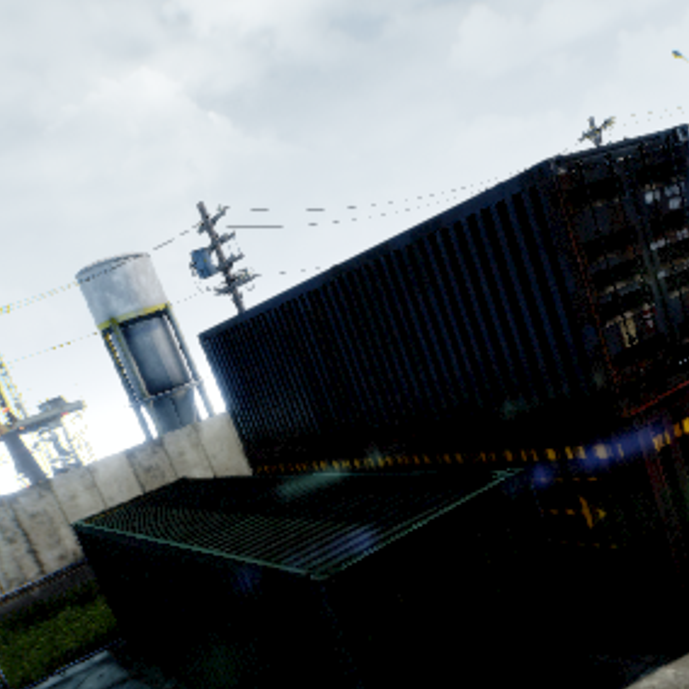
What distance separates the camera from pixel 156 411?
46.1 m

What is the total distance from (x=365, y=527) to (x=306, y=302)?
665 cm

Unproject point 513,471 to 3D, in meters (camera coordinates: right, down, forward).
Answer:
(1.82, 1.39, 8.00)

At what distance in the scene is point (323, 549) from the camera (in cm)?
811

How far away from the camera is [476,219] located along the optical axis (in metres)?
10.00

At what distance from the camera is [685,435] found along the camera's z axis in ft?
29.3

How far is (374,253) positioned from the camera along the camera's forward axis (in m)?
12.1

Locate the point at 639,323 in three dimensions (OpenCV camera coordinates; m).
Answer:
(3.56, -0.21, 9.07)

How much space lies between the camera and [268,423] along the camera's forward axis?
58.1 feet

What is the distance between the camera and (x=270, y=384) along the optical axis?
16914 mm

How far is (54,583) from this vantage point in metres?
24.9

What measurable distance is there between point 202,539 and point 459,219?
223 inches

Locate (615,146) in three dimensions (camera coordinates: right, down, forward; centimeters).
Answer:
(325, -228, 934)

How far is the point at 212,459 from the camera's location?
27.9 meters
